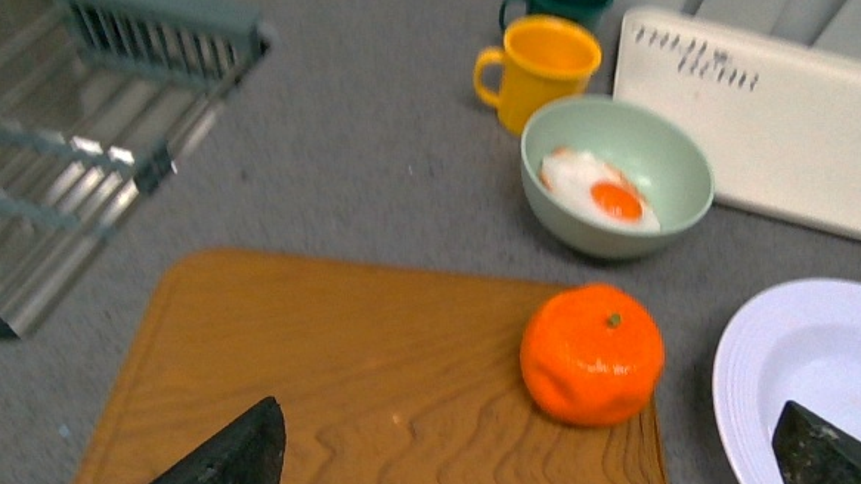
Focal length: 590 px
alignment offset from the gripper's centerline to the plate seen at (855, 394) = 239 mm to the right, then 167 mm down
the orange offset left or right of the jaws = 50 mm to the right
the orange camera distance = 293 mm
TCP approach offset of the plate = 222 mm
